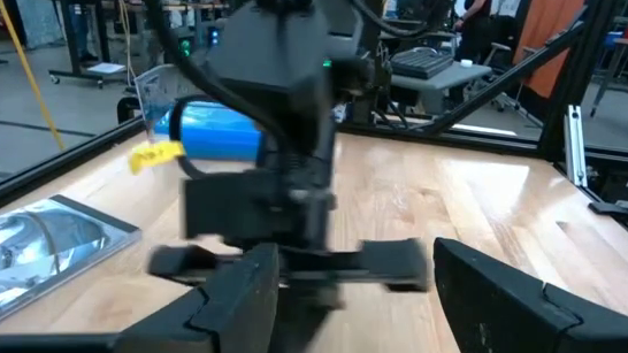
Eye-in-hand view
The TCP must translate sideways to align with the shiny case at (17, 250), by 27.0 cm to the left.
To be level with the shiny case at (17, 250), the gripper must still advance 18.1 cm.
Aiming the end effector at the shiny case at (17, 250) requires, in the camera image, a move down.
